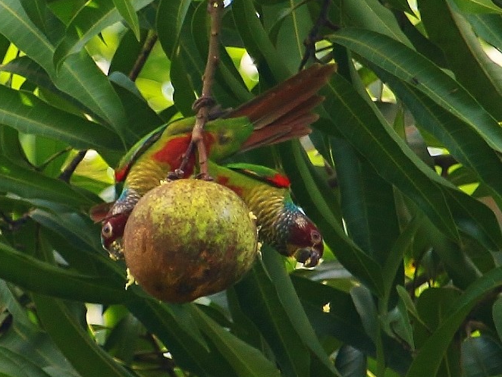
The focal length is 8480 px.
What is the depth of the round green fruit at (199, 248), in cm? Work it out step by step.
Edge pixels: (122, 240), (257, 240)
Actual size ≈ 12.9 cm
Size in the image = 257 - 122 = 135 px
Distance = focal length · actual size / size in the image = 8480 · 12.9 / 135 = 810.3 cm
